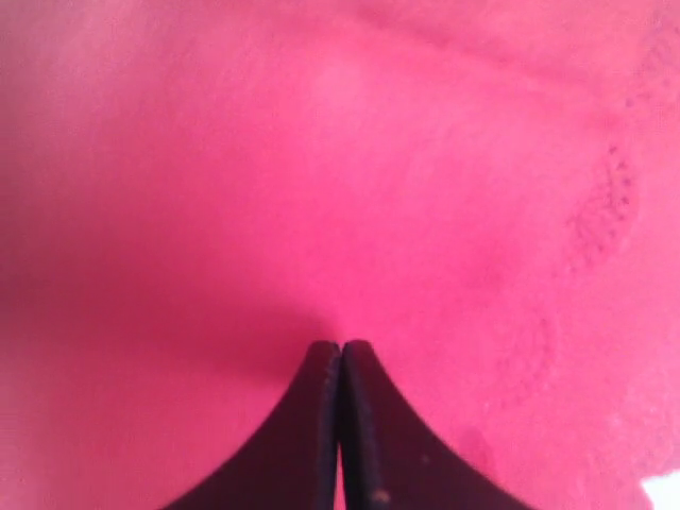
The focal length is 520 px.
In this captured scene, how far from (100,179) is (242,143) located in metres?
0.035

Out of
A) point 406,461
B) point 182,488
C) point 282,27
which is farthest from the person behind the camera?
point 182,488

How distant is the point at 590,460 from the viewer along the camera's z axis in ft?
0.400

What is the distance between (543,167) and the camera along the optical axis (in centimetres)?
11.1

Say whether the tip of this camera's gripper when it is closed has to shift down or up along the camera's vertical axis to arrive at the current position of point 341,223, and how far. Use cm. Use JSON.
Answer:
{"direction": "up", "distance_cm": 3.6}

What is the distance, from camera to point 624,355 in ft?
0.382

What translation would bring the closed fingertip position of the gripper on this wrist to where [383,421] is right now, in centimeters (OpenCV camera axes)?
(0.6, -0.4, -3.7)

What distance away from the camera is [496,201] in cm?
11.4

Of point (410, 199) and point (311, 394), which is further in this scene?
point (410, 199)

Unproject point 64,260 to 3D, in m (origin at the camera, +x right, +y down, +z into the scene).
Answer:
(-0.066, 0.006, 0.128)

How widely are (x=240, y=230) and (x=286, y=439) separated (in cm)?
5.6

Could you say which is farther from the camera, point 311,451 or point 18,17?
point 18,17

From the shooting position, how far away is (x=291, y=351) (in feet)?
0.412

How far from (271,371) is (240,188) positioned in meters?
0.045

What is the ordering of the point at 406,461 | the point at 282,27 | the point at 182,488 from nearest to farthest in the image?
the point at 406,461
the point at 282,27
the point at 182,488

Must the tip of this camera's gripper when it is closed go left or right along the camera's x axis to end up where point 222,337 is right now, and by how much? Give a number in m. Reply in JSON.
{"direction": "left", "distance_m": 0.029}

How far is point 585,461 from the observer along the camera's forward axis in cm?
12.2

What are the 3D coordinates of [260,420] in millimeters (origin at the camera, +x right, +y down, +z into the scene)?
(-19, 46, 130)

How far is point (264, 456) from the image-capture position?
7.3cm

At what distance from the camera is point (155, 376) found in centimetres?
13.0

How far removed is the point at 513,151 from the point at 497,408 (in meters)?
0.059

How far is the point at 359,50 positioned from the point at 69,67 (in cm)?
6.6

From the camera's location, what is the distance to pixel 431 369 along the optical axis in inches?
4.84

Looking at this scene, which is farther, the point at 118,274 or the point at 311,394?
the point at 118,274

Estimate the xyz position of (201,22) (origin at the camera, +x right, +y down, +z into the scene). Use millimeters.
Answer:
(-30, -46, 115)

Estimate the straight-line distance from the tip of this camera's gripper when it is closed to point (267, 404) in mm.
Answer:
22

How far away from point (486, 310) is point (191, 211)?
71 mm
